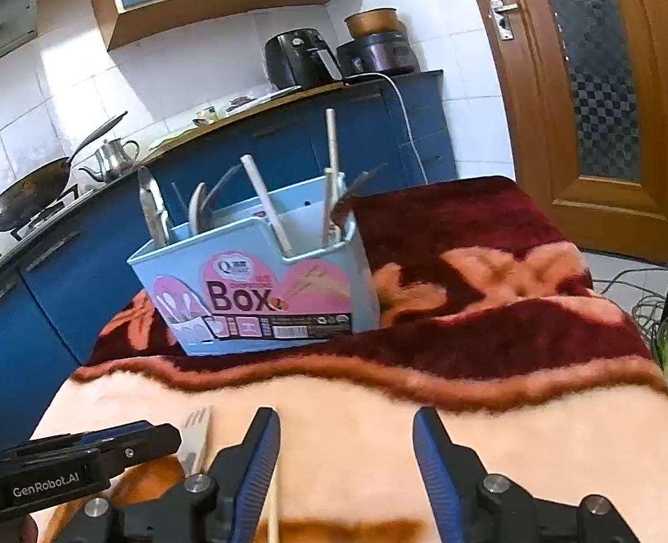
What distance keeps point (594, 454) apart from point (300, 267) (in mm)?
211

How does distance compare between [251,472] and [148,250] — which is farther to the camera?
[148,250]

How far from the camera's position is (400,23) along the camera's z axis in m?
1.274

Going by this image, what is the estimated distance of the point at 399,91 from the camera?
124.1cm

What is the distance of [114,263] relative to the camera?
2.383 ft

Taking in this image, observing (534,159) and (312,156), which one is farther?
(534,159)

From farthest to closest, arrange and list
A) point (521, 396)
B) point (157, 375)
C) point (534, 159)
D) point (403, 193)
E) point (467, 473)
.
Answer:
point (534, 159)
point (403, 193)
point (157, 375)
point (521, 396)
point (467, 473)

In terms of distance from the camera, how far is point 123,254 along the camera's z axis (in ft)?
2.421

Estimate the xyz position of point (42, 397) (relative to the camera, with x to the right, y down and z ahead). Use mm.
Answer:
(-715, 269, 613)

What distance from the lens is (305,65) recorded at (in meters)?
1.168

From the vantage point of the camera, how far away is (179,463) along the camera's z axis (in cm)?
19.7

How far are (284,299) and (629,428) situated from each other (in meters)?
0.238

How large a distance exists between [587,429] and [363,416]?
127mm

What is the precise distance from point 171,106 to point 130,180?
2.135 ft

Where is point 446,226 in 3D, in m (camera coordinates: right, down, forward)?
(0.121, -0.051, 0.376)

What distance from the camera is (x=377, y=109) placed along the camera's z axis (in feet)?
3.896

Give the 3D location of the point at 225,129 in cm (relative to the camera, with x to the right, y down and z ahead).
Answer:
(-27.9, -37.4, 85.2)

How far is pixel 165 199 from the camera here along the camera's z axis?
2.580 ft

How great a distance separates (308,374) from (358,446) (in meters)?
0.075

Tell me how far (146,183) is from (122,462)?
10.01 inches

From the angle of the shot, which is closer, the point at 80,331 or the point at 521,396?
the point at 521,396

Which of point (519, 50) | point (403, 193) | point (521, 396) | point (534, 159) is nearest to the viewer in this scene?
point (521, 396)

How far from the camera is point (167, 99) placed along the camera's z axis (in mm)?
1164
